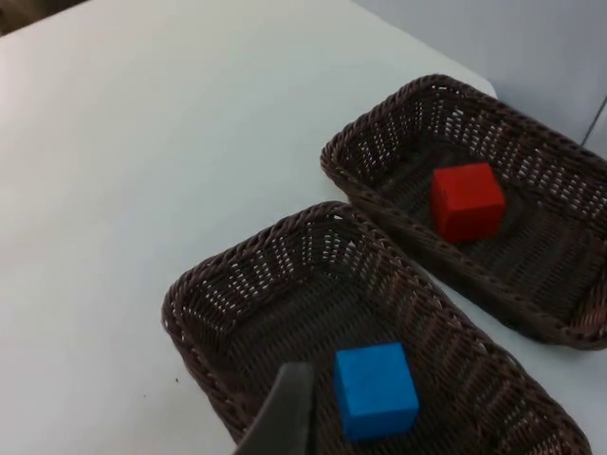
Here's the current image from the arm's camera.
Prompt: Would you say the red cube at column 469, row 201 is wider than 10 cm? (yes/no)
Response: No.

